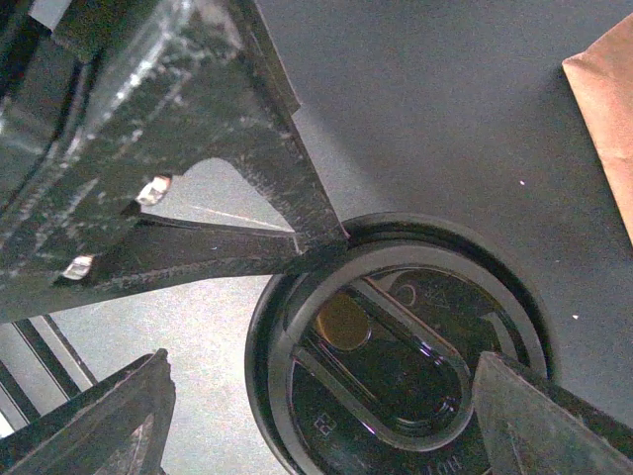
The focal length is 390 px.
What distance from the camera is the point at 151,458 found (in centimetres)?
8.3

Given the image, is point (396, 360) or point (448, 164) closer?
point (396, 360)

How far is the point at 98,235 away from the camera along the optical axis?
0.059 m

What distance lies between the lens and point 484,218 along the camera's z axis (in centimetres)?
21.4

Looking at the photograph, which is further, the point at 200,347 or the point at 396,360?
the point at 200,347

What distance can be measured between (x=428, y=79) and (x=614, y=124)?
97mm

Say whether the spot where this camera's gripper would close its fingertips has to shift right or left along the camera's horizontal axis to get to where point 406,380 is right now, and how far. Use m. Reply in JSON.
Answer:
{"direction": "right", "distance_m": 0.022}

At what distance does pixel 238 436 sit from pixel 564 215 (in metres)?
0.222

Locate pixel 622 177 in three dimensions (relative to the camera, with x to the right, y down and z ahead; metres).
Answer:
(0.162, -0.032, 0.200)

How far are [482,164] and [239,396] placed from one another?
0.191 m

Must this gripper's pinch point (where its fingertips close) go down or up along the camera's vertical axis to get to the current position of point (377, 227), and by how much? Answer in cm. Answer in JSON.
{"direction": "up", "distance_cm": 3.7}

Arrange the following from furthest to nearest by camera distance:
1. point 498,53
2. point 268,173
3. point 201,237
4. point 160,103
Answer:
point 498,53, point 201,237, point 268,173, point 160,103

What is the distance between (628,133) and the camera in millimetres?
192

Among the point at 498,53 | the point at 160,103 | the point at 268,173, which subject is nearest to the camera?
the point at 160,103

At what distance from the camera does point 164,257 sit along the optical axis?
0.081 m

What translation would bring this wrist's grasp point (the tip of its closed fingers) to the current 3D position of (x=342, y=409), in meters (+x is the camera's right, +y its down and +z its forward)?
(0.005, 0.012, 0.007)

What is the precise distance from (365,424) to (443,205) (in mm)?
147

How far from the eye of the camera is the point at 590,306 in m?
0.209

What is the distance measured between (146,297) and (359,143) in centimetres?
15.4

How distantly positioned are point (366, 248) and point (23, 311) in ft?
0.239

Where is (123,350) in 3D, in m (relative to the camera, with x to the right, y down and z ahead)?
(-0.114, 0.067, 0.231)

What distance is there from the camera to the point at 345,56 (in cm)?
22.3

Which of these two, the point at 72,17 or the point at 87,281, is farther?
the point at 87,281

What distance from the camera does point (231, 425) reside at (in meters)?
0.225

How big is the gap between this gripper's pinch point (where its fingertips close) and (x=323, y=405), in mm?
13

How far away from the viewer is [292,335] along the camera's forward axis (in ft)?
0.308

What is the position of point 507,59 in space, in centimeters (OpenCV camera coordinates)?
(11.0, -10.0, 21.5)
